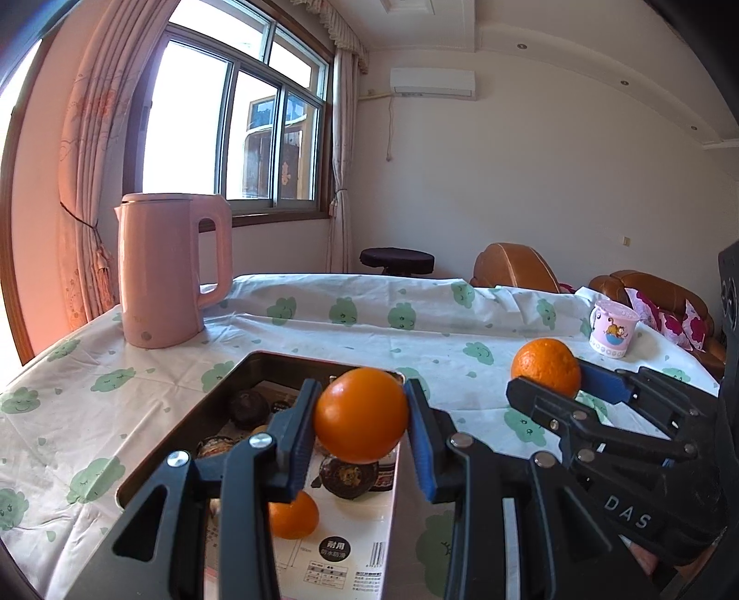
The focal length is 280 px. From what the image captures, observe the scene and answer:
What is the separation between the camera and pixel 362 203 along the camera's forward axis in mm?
2483

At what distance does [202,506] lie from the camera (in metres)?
0.058

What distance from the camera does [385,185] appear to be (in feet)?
7.824

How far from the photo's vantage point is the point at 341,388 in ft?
0.327

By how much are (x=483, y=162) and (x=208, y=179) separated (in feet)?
7.075

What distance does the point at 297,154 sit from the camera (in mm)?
1924

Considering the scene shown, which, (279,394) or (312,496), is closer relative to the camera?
(312,496)

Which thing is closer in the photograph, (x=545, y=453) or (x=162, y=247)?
(x=545, y=453)

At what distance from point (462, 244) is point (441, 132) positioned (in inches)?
41.94

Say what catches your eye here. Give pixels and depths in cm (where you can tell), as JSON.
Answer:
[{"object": "dark round stool", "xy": [397, 261], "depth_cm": 204.5}, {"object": "pink cartoon cup", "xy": [613, 333]}, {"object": "table", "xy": [370, 333], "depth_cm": 41.1}, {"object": "smooth orange", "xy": [361, 420], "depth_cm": 9.2}, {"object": "tin", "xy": [194, 416], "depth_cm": 17.0}, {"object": "wall air conditioner", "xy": [432, 83], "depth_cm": 181.7}]

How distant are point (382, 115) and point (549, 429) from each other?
2823mm

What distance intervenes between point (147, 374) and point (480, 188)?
2.584 m

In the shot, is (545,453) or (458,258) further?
(458,258)

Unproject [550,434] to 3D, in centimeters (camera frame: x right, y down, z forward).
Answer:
(18.6, 11.7, 21.5)

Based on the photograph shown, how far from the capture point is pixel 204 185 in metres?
1.170

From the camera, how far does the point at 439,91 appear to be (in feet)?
6.139

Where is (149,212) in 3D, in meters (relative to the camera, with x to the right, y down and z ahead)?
(-0.273, -0.134, 0.270)

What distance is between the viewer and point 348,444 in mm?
90
